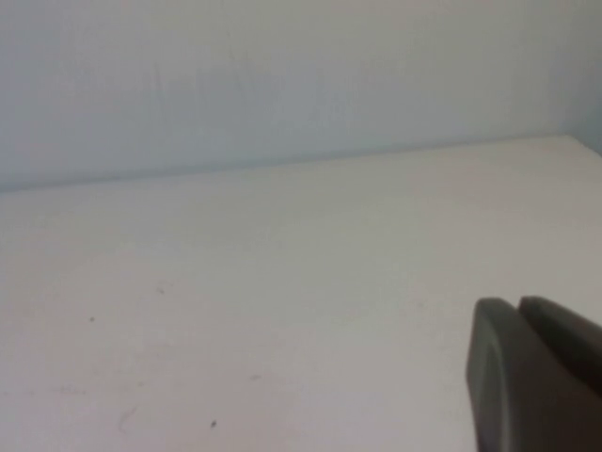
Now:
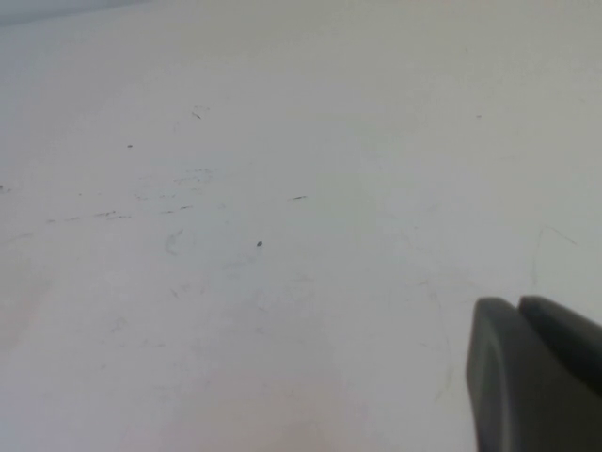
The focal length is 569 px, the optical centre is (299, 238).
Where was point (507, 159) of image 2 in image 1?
[445, 349]
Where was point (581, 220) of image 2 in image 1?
hidden
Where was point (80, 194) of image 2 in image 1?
[33, 372]
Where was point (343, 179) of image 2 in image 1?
[295, 363]
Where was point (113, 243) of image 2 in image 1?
[61, 426]
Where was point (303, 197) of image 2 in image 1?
[255, 380]
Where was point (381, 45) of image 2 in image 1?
[332, 234]
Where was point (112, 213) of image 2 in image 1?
[63, 393]
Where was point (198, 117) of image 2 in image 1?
[160, 295]
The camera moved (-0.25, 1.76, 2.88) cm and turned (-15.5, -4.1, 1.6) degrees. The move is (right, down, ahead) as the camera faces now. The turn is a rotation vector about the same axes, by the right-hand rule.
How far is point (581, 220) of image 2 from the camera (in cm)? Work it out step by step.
Same point in image 1: hidden, so can't triangulate
Depth by eye: about 34.2 cm
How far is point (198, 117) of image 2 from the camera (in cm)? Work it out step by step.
Same point in image 1: (160, 295)
Lens distortion: small
Without the rotation = (160, 295) rotated by (15.5, 4.1, -1.6) degrees = (201, 143)
Parallax in y = 143 - 117 = 26 px
Pixels from centre = 143 - 238 = -95 px
Depth = (focal length * move down - pixels from centre * move ahead) / parallax = (569 * 1.76 - (-95) * 2.88) / 26 = (1001.44 - (-273.6)) / 26 = 1275.04 / 26 = 49.0 cm
